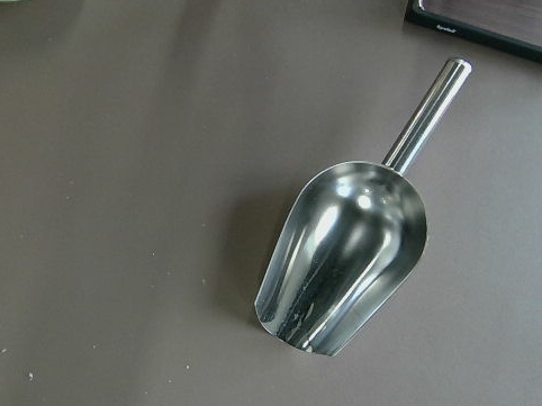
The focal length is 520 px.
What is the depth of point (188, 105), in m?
0.411
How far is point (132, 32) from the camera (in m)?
0.415
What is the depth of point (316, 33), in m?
0.425
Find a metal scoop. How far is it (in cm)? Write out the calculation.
Pixel: (353, 237)
Endpoints: (319, 173), (427, 227)
Apparent size = sqrt((427 - 319)**2 + (227 - 173)**2) = 121 px
True size ~ 8.4 cm
Distance from the camera = focal length * true size / apparent size = 520 * 8.4 / 121 = 36.1 cm
